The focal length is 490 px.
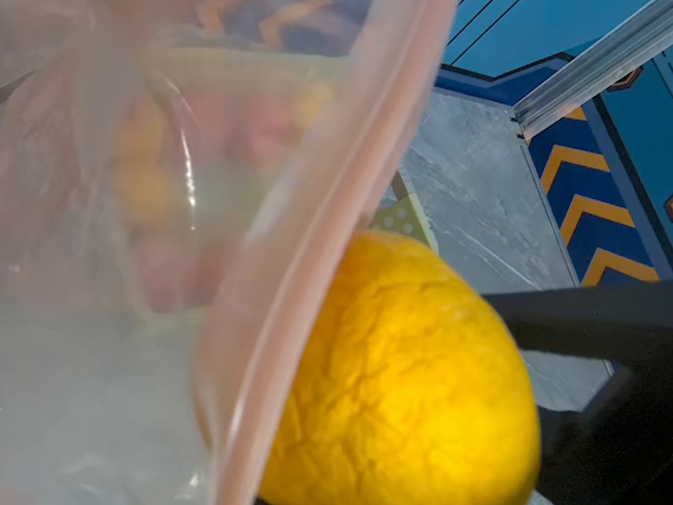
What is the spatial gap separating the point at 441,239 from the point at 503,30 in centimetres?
29.4

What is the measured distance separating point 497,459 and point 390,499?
0.059 ft

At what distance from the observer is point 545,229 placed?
784 mm

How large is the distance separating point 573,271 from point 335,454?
2.502 feet

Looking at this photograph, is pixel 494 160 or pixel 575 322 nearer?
pixel 575 322

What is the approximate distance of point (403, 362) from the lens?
8.5 centimetres

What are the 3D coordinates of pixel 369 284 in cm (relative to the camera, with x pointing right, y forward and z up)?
(0.5, 9.0, -0.5)

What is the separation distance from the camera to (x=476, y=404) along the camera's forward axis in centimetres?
8.6

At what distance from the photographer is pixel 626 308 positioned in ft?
0.411

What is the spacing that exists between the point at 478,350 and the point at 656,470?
0.073m

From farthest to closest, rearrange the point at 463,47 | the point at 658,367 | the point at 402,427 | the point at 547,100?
the point at 547,100 → the point at 463,47 → the point at 658,367 → the point at 402,427

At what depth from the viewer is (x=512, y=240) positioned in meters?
0.727

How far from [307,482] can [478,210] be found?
65.8 centimetres

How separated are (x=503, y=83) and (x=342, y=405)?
2.781 feet

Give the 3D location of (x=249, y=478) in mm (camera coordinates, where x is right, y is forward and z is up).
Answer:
(-14, 75, -34)

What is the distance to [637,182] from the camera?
2.686 feet

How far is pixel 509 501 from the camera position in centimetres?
9.0

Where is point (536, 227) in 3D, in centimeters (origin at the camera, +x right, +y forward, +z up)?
(25.1, 77.2, 2.7)

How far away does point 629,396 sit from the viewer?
0.130 meters

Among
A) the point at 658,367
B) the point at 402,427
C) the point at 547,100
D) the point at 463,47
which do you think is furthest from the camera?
the point at 547,100

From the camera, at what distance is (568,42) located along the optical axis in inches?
32.06

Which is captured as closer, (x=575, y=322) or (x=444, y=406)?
(x=444, y=406)

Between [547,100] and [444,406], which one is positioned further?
[547,100]
